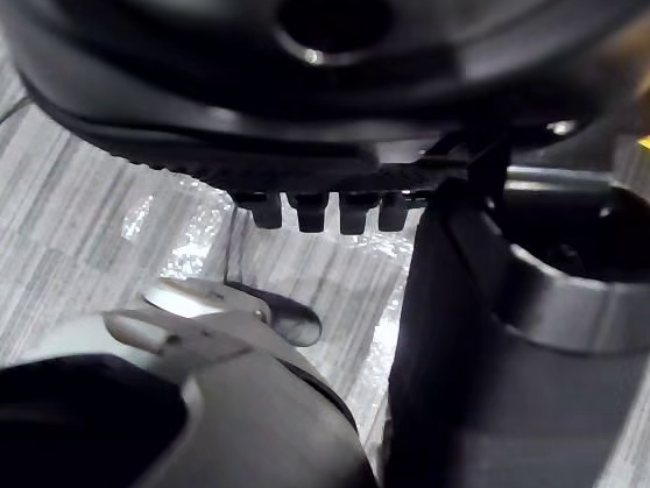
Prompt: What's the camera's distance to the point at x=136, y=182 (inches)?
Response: approx. 24.8 inches

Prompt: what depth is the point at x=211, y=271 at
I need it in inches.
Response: approx. 23.9 inches

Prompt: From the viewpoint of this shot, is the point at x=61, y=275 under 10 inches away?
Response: no

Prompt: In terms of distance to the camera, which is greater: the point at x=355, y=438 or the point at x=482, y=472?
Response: the point at x=355, y=438

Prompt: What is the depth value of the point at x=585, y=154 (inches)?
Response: approx. 1.8 inches

